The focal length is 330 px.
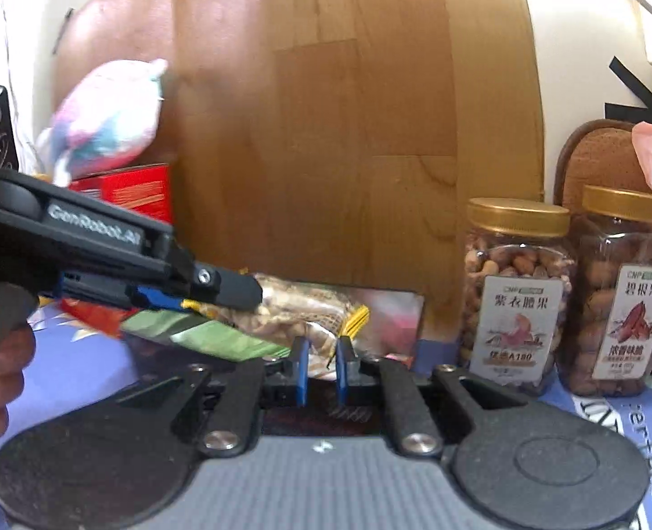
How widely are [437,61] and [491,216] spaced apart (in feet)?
0.499

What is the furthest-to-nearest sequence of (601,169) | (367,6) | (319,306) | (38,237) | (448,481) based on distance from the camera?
(367,6), (601,169), (319,306), (38,237), (448,481)

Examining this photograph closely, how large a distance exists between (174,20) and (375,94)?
0.937 ft

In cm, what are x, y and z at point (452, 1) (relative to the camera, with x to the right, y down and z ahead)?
(11.8, -24.3, 22.1)

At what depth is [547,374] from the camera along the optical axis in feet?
0.706

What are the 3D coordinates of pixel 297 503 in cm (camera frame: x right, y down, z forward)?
(-0.4, 3.6, 4.2)

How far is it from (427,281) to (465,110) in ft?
0.576

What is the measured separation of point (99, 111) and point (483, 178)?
0.382m

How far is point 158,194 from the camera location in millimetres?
348

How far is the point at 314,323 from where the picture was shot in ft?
0.499

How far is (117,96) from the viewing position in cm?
26.8

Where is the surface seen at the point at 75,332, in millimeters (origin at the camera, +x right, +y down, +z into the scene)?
(-315, 86, 329)

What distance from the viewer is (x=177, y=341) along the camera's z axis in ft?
0.617

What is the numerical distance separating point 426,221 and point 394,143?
80 mm

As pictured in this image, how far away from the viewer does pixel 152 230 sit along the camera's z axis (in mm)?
99

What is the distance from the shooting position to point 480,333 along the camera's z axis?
22.6 cm

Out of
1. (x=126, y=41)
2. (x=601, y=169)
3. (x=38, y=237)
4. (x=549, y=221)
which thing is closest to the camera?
(x=38, y=237)

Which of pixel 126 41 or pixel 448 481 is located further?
pixel 126 41

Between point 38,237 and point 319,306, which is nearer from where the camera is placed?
point 38,237

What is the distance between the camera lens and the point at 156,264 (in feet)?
0.333

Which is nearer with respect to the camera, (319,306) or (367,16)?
(319,306)

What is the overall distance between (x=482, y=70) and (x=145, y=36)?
42.1 cm

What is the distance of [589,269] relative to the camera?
19.4 cm
